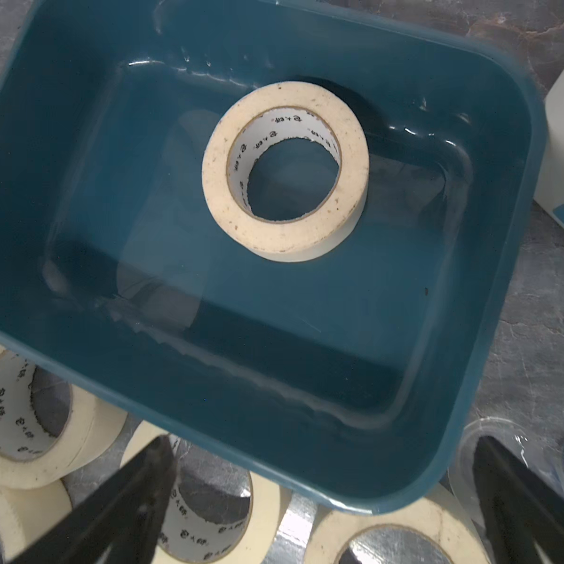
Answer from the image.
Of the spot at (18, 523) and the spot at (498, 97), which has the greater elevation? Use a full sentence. Of the spot at (18, 523) and the spot at (498, 97), the spot at (498, 97) is higher.
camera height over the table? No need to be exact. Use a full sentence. The lens's height over the table is 25 cm.
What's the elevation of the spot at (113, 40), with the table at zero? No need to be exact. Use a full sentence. Relative to the table, the height of the spot at (113, 40) is 4 cm.
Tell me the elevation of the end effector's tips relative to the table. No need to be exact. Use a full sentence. The tool tip's height over the table is 15 cm.
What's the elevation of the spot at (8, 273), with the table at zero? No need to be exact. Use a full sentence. Relative to the table, the height of the spot at (8, 273) is 4 cm.
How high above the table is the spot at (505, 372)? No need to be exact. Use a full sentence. Relative to the table, the height of the spot at (505, 372) is 0 cm.
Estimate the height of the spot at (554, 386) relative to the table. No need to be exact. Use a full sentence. The spot at (554, 386) is 0 cm above the table.
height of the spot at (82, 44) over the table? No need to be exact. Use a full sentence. Relative to the table, the height of the spot at (82, 44) is 5 cm.
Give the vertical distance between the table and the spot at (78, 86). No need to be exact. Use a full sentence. The spot at (78, 86) is 3 cm above the table.
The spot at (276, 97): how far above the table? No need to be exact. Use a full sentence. The spot at (276, 97) is 4 cm above the table.
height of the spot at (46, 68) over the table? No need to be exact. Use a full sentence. Measured up from the table, the spot at (46, 68) is at 6 cm.
